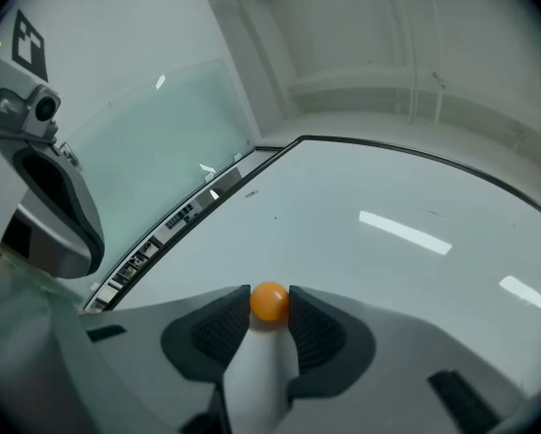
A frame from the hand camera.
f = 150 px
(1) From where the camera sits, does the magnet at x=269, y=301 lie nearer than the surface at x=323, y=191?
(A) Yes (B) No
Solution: A
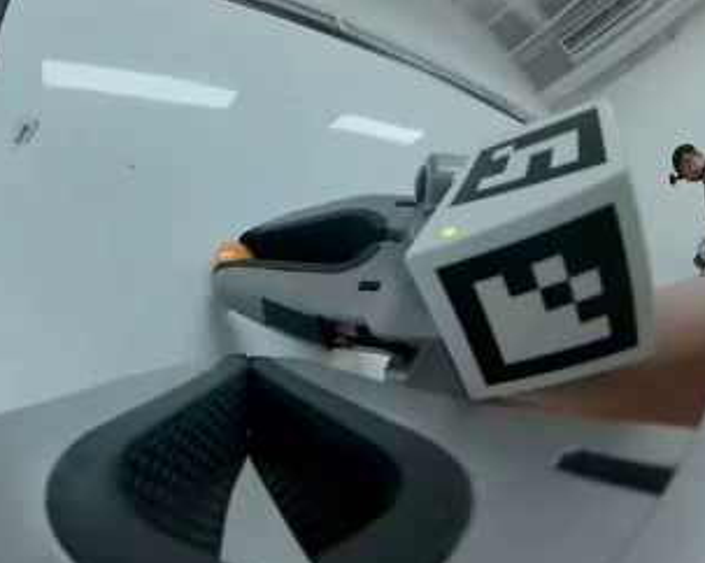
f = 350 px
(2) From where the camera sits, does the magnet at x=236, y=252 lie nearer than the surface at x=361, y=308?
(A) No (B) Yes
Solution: A
